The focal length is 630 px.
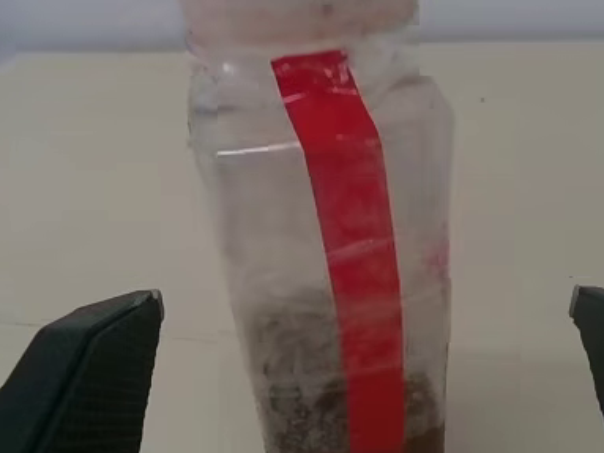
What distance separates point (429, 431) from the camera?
0.471 feet

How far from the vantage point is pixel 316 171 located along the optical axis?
0.10m

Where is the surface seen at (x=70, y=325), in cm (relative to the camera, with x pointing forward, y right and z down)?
(7.8, -2.9, 1.3)

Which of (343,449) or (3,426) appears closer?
(3,426)

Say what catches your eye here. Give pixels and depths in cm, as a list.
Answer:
- bottle (324,235): 11.0 cm

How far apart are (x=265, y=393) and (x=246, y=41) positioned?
0.07m

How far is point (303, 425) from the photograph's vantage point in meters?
0.14

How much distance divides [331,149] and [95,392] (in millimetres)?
52

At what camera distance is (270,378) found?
5.11 inches

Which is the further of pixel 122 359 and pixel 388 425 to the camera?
pixel 388 425

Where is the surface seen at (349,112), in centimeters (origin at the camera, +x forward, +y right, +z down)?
(10.2, 0.8, -1.8)

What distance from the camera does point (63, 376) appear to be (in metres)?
0.07

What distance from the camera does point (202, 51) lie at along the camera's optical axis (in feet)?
0.34

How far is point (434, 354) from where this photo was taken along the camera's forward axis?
13.4 cm

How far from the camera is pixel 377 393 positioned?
0.13m

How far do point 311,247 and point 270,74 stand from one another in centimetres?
3.1

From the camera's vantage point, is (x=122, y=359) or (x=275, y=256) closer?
(x=122, y=359)
